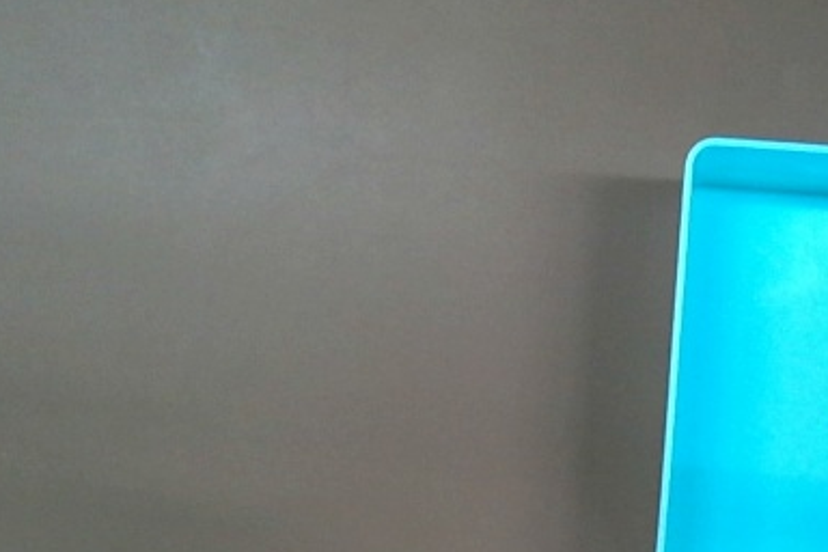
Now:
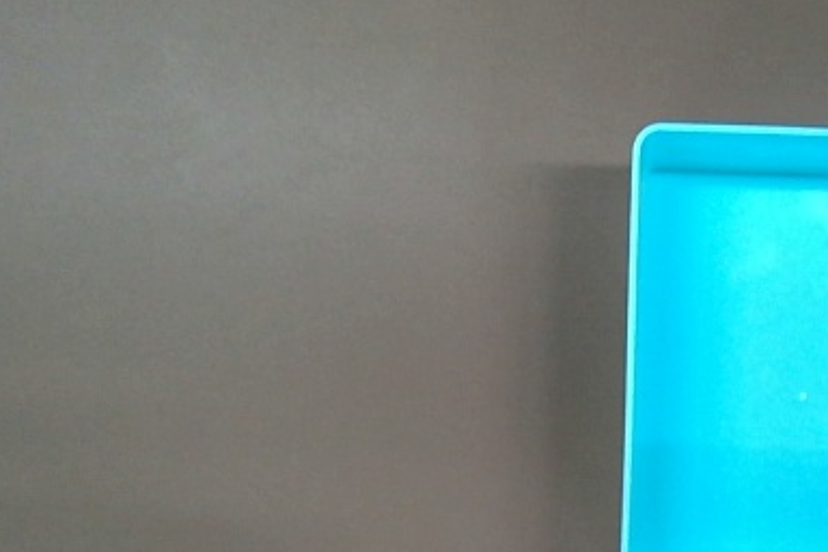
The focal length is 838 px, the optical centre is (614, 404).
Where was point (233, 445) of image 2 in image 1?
[249, 452]
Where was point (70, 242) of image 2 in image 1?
[88, 236]
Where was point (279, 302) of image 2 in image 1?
[303, 306]
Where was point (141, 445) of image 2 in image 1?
[152, 448]
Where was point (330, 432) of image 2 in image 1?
[350, 442]
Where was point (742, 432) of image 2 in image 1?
[777, 458]
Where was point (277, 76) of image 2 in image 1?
[312, 73]
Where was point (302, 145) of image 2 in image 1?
[335, 145]
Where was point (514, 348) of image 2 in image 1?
[545, 362]
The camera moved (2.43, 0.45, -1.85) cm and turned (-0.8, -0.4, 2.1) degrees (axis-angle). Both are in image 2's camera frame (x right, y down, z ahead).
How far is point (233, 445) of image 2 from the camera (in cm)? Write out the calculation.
Match in image 1: (249, 452)
Lens distortion: small
Corrected for the turn = (249, 452) rotated by (0.8, 0.4, -2.1) degrees = (258, 453)
Shift in x = 258 - 233 = 25 px
Pixels from centre = 258 - 614 = -356 px
Depth = (focal length * move right - pixels from centre * move ahead) / shift = (838 * 2.43 - (-356) * (-1.85)) / 25 = (2036.34 - 658.6) / 25 = 1377.74 / 25 = 55.1 cm
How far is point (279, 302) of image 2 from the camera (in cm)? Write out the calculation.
Match in image 1: (303, 306)
Lens distortion: small
Corrected for the turn = (303, 306) rotated by (0.8, 0.4, -2.1) degrees = (306, 306)
Shift in x = 306 - 279 = 27 px
Pixels from centre = 306 - 614 = -308 px
Depth = (focal length * move right - pixels from centre * move ahead) / shift = (838 * 2.43 - (-308) * (-1.85)) / 27 = (2036.34 - 569.8) / 27 = 1466.54 / 27 = 54.3 cm
